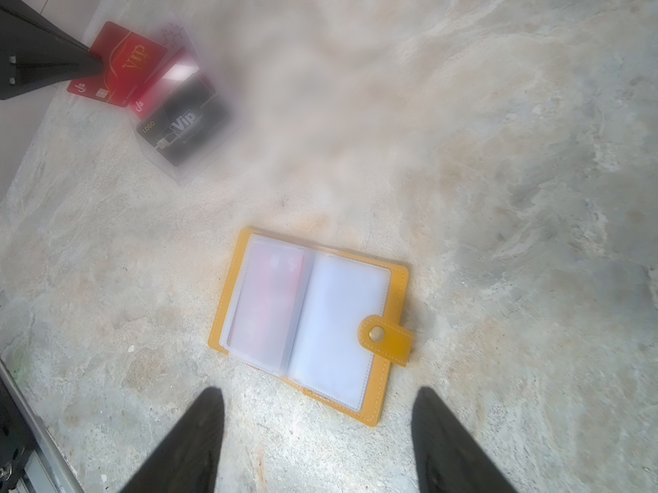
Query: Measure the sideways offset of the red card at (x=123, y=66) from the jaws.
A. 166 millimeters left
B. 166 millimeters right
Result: A. 166 millimeters left
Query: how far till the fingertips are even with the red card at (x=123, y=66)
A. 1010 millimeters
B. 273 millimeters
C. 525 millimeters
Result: B. 273 millimeters
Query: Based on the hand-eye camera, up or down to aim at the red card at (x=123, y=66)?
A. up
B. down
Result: A. up
